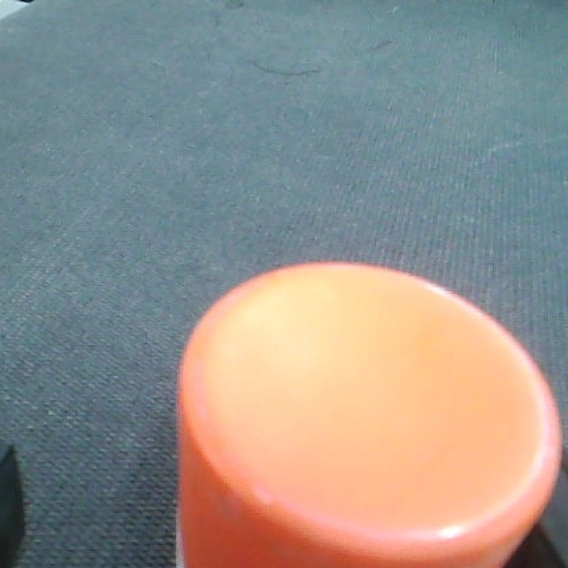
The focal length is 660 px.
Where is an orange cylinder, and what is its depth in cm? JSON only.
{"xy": [372, 442], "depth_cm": 7.0}
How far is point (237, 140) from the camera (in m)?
0.257
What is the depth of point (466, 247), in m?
0.222
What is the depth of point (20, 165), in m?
0.230
